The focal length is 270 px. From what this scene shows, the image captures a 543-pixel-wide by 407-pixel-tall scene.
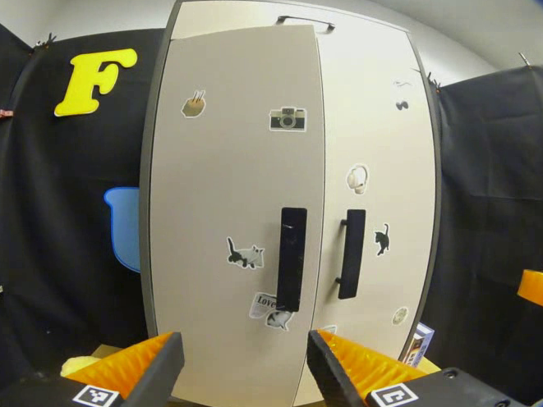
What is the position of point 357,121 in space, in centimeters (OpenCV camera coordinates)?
(13.4, -14.2, 37.2)

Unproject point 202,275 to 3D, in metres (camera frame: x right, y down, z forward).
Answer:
(-0.096, 0.116, 0.349)

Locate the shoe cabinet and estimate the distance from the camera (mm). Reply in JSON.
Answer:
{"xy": [287, 200], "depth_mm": 321}

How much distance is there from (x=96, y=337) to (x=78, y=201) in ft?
1.934

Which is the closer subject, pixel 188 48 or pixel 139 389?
pixel 139 389

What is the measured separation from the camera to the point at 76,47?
665mm

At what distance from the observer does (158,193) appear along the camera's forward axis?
35.9cm

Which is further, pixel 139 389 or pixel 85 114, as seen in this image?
pixel 85 114

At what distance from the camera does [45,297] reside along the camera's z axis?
622mm

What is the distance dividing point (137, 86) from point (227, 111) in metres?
0.672

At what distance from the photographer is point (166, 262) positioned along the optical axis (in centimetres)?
35.8

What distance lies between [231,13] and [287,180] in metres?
0.413

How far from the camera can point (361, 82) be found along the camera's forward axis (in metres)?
0.380

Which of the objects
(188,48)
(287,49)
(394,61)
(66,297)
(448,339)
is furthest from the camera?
(448,339)

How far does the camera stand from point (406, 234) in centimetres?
39.5

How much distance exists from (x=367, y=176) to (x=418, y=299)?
29.0 cm

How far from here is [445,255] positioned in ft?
3.082

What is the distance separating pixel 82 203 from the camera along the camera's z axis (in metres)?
0.704
